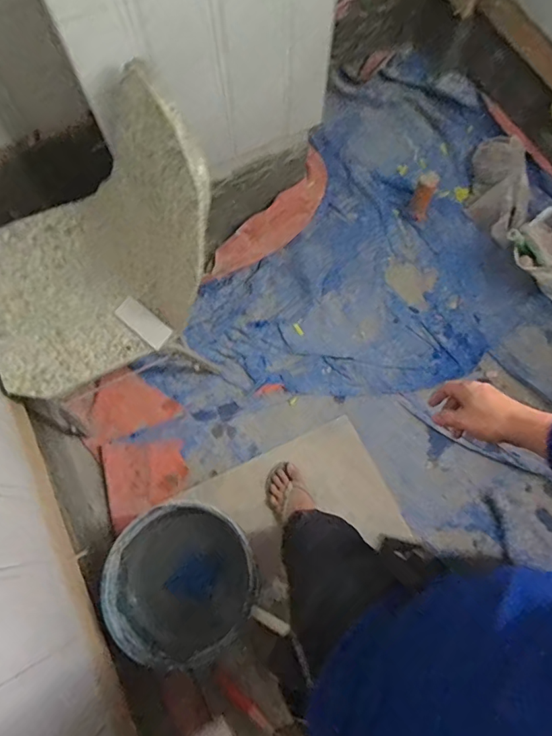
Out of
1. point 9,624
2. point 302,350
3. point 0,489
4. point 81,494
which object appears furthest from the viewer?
point 302,350

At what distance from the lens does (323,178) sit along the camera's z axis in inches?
64.38

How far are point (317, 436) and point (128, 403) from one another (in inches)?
22.37

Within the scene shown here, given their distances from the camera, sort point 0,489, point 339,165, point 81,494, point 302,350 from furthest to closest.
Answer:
point 339,165
point 302,350
point 81,494
point 0,489

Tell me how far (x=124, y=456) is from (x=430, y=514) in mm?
883

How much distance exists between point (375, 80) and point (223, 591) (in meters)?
1.80

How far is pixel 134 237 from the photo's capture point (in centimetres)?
112.1

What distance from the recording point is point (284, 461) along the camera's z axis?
1.37 meters

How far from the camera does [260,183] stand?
4.648 ft

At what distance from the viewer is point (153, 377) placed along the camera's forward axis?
146.2cm

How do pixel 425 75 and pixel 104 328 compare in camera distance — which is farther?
pixel 425 75

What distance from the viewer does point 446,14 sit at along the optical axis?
1609 mm

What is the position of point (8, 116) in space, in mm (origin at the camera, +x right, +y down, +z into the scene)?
(-691, -650, 1225)

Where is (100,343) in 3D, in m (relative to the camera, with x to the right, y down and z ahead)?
(-0.402, -0.057, 1.104)

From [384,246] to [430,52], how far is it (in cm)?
76.7

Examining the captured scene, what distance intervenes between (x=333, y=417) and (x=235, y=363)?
34.3cm

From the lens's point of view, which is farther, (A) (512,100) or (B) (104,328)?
(A) (512,100)

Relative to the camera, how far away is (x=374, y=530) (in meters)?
1.33

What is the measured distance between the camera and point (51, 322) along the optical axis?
1.13 meters

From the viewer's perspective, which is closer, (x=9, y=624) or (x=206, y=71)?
(x=9, y=624)

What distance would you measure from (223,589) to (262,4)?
1232 mm

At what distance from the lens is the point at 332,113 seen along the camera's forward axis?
5.778ft

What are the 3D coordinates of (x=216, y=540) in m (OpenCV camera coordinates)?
(-0.140, 0.406, 1.151)
